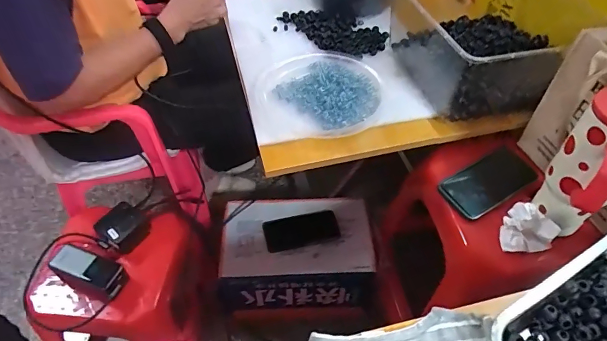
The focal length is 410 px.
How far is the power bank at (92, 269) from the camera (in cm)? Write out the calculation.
Endpoints: (54, 255), (120, 288)
Actual span ≈ 13.4 cm
Span in pixels = √((120 - 54)² + (288 - 255)²) = 74 px
Depth = focal length · actual span / span in pixels = 410 · 13.4 / 74 = 74.2 cm
